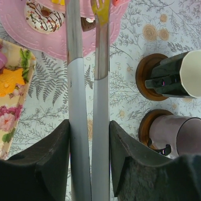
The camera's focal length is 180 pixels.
(1) Hey, is the hand aimed at the chocolate doughnut cake near (44, 16) to within about 2 inches?
Solution: No.
(2) Distance from the jaw tips to the black mug near (179, 75) along the approach axis in inches? Answer in a sentence.
Solution: Counting only the direction the gripper points, the black mug near (179, 75) is ahead of the jaw tips by 5.6 inches.
(3) Teleop check — nudging the hand 14 inches forward, would it still be short of the pink three-tier stand near (16, 16)?
Solution: No.
(4) gripper has to go left to reach the pink three-tier stand near (16, 16)?
Solution: Yes.
(5) Is the black mug near (179, 75) located on the left relative to the gripper in this image?
Solution: No.
(6) How far must I push the gripper forward so the fingertips line up with the chocolate doughnut cake near (44, 16) in inches? Answer in a sentence.
Solution: In the gripper's forward direction, the gap from the tips to the chocolate doughnut cake near (44, 16) measures 8.8 inches.
